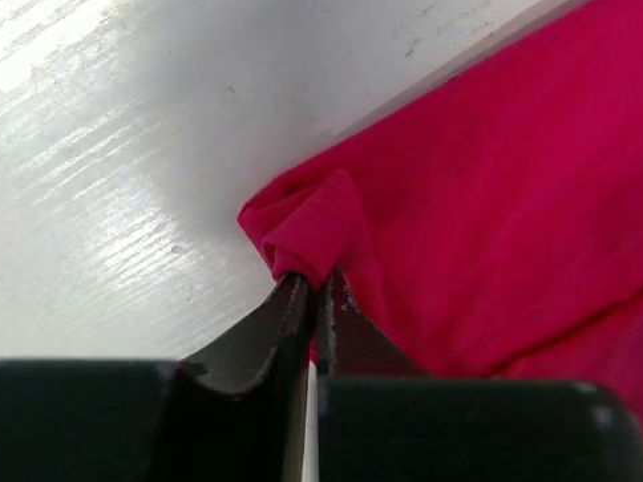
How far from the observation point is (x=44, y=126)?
13.1 centimetres

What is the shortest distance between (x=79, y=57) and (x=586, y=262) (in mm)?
174

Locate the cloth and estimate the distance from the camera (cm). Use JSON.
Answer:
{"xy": [554, 183], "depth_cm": 16.5}

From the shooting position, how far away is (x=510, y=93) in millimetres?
146

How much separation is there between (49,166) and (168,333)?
0.06 m

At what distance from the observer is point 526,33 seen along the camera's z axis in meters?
0.14

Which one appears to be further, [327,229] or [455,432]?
[327,229]

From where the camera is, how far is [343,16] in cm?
13.0

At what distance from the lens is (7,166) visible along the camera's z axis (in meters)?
0.13

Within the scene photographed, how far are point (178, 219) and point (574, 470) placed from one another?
0.14 m

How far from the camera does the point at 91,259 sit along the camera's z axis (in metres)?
0.15

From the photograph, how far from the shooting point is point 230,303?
17.0 cm

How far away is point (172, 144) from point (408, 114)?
0.216 feet

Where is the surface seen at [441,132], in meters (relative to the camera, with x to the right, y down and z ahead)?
(0.035, -0.032, 0.149)

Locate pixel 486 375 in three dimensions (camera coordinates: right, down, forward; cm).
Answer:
(6.6, 5.3, 20.7)

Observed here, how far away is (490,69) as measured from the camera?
0.465 feet

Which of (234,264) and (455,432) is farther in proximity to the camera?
(234,264)
